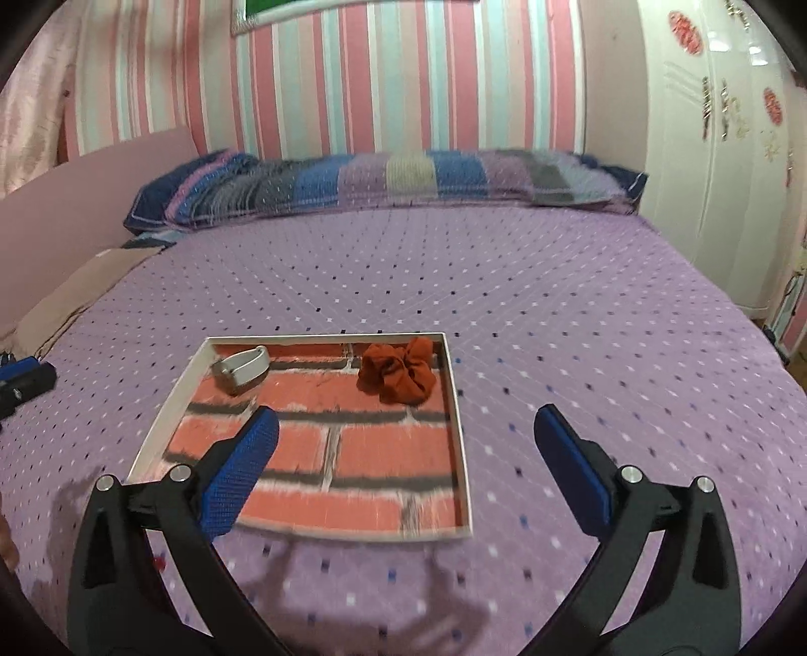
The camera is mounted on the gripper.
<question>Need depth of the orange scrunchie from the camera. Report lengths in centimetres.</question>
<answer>~31.7 cm</answer>
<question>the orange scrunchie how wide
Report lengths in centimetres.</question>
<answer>~8.2 cm</answer>
